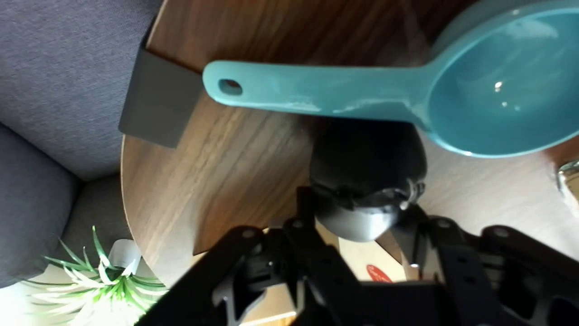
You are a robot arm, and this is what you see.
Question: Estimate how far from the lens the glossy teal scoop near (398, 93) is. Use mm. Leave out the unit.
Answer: 116

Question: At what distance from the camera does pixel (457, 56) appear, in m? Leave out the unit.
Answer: 0.102

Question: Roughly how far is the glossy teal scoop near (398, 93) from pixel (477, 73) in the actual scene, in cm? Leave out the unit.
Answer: 3.1

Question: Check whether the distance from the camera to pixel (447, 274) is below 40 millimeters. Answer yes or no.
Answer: no

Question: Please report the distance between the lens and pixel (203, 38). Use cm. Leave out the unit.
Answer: 12.7

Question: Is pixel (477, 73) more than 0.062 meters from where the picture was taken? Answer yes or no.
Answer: yes

